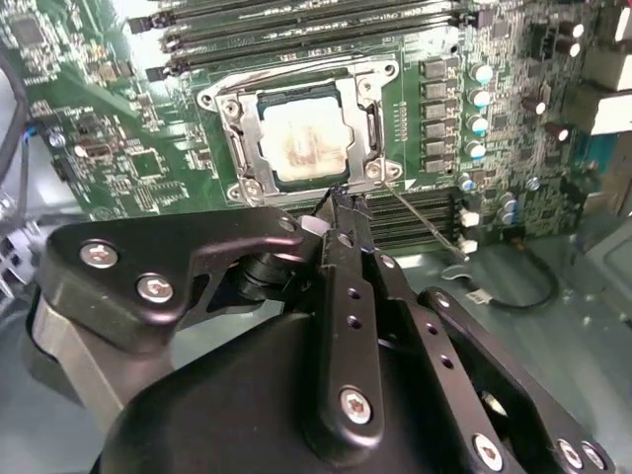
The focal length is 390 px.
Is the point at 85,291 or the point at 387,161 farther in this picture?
the point at 387,161

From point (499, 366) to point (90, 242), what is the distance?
0.312 feet

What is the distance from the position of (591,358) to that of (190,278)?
192 millimetres

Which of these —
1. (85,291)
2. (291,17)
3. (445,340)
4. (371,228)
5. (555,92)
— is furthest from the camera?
(371,228)

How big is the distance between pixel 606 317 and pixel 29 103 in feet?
1.018

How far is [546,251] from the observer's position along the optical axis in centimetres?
24.1

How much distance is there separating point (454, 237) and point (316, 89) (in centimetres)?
12.2

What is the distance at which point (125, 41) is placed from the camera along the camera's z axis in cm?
18.5

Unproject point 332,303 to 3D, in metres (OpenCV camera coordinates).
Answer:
(0.004, 0.015, 0.085)

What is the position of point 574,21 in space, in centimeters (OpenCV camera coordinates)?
(12.2, -10.0, 18.1)

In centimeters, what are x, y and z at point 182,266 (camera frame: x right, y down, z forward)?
(-2.6, 0.6, 7.7)

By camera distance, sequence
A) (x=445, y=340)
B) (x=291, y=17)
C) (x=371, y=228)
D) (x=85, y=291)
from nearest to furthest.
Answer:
1. (x=85, y=291)
2. (x=445, y=340)
3. (x=291, y=17)
4. (x=371, y=228)

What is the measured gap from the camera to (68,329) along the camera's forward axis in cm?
6.7

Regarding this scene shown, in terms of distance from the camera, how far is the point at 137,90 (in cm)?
19.9

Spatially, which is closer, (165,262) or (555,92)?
(165,262)

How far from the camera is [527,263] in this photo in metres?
0.237

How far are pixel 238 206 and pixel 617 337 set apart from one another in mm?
207

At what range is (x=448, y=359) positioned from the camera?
3.33 inches

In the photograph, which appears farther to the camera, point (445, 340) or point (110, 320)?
point (445, 340)

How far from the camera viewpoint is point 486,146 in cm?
21.8

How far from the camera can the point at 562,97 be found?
7.95 inches

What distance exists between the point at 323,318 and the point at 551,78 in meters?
0.192

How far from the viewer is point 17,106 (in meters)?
0.186
